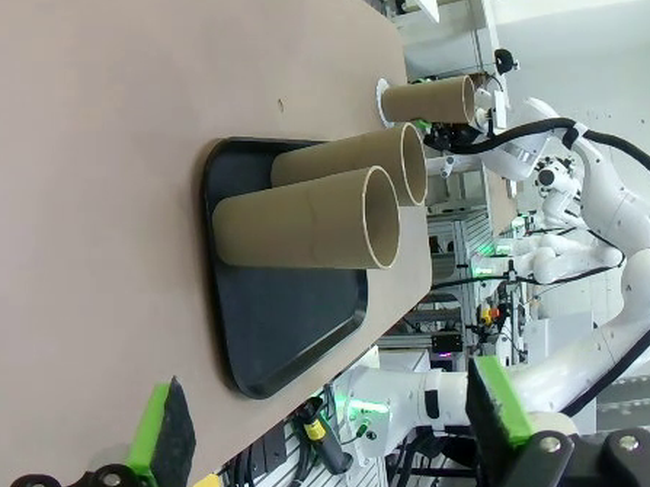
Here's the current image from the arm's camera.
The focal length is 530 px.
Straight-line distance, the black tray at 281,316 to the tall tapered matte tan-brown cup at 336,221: 20.7 cm.
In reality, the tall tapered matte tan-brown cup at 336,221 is 7.1 cm wide.
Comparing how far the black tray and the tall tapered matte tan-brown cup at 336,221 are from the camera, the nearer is the tall tapered matte tan-brown cup.
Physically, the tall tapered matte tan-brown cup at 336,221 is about 16.9 cm in length.
